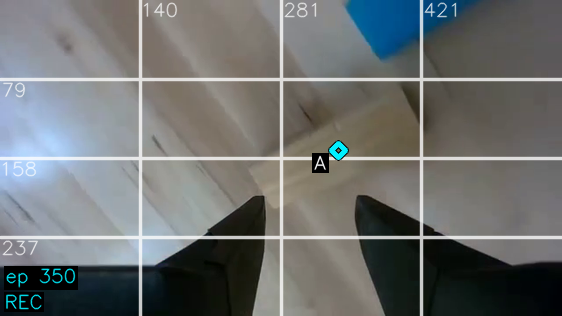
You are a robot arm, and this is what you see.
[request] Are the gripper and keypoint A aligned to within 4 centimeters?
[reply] Yes
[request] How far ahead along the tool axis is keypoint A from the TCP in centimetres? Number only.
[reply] 1.6
